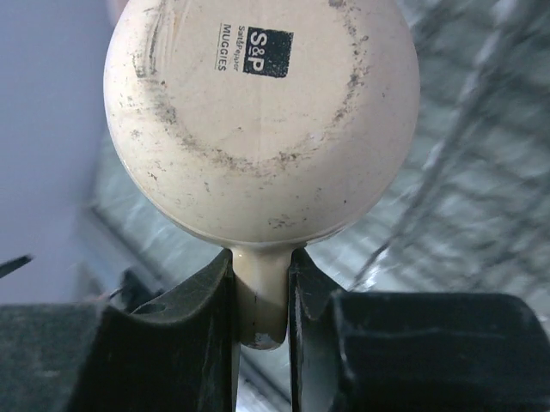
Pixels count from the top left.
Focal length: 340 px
the spot at [57, 68] observed depth: 20.2 inches.
range the spot at [100, 69] to the spot at [302, 142]: 24.0 inches.
range to the spot at [132, 17]: 3.2 inches.
nearer item, the spot at [100, 69] vs the spot at [395, 69]: The spot at [395, 69].
the spot at [395, 69] to the spot at [189, 216] dist: 2.5 inches.
